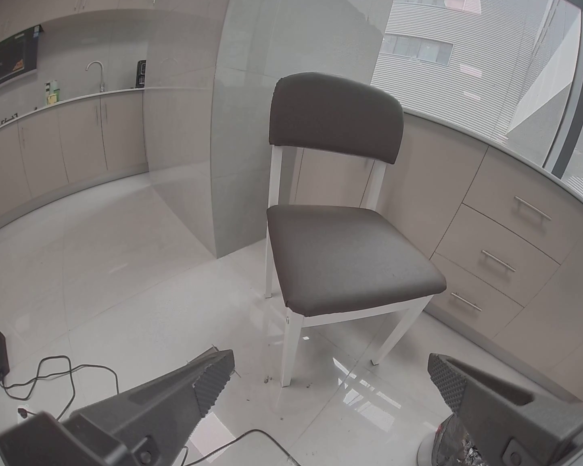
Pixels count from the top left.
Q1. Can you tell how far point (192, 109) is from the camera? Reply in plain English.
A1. The picture puts point (192, 109) at a depth of 75.8 cm.

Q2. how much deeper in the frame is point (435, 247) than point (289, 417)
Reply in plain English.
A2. Measured from the camera, point (435, 247) sits behind point (289, 417) by 23.0 cm.

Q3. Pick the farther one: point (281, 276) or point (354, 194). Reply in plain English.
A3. Given point (281, 276) and point (354, 194), the farther one from the lens is point (354, 194).

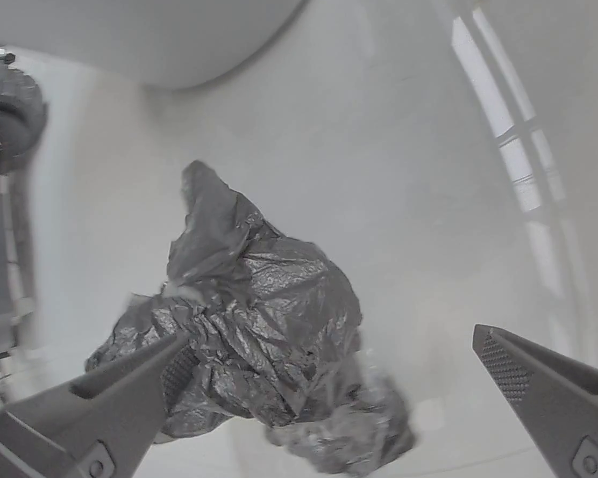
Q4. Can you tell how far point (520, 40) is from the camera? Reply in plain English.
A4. The picture puts point (520, 40) at a depth of 9.7 cm.

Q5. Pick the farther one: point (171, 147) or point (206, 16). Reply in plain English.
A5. Given point (171, 147) and point (206, 16), the farther one from the lens is point (171, 147).

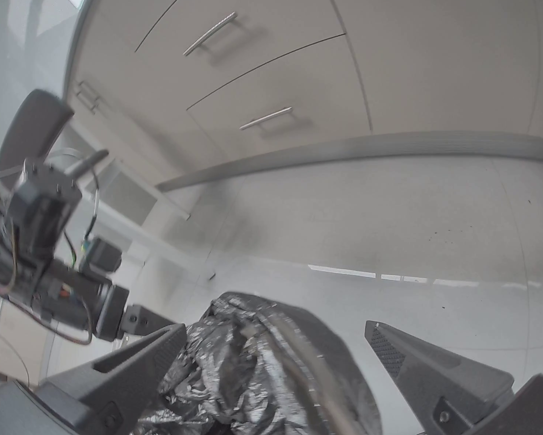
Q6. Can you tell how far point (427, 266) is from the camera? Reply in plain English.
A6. The picture puts point (427, 266) at a depth of 28.8 cm.

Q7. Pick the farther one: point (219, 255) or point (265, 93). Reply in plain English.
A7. Given point (219, 255) and point (265, 93), the farther one from the lens is point (219, 255).

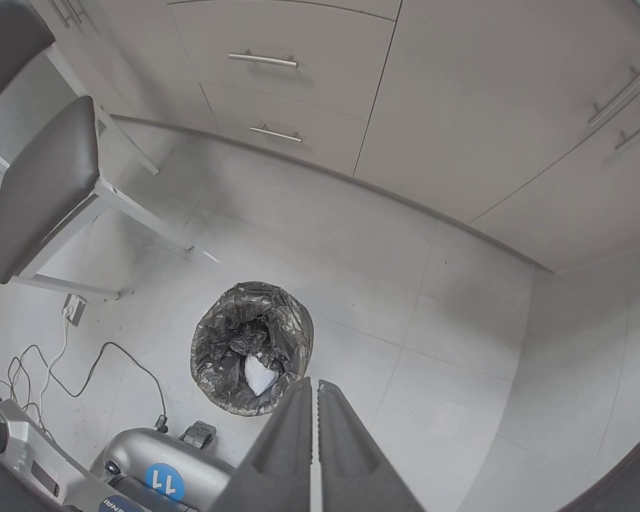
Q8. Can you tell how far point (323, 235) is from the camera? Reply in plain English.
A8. The picture puts point (323, 235) at a depth of 76.5 cm.

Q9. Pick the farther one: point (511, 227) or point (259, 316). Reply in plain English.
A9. Given point (511, 227) and point (259, 316), the farther one from the lens is point (511, 227).

